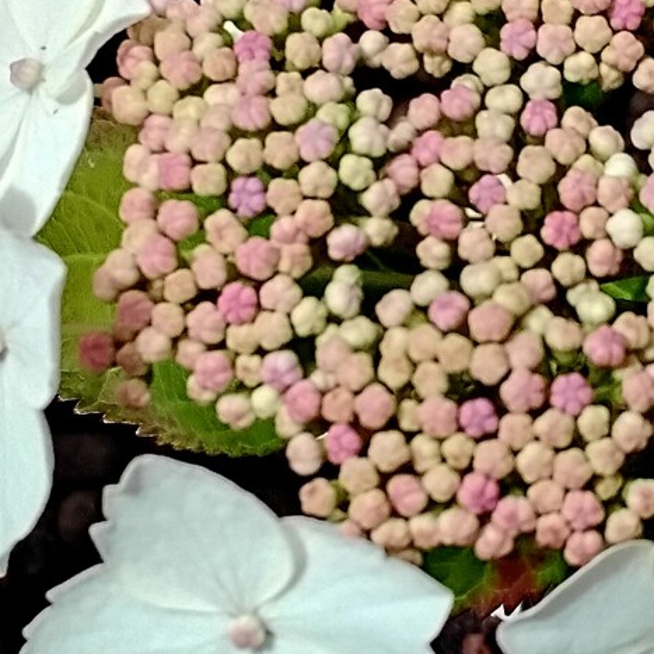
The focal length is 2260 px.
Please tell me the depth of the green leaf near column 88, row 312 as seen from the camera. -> 0.22 m
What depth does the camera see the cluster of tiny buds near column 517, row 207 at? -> 0.19 m
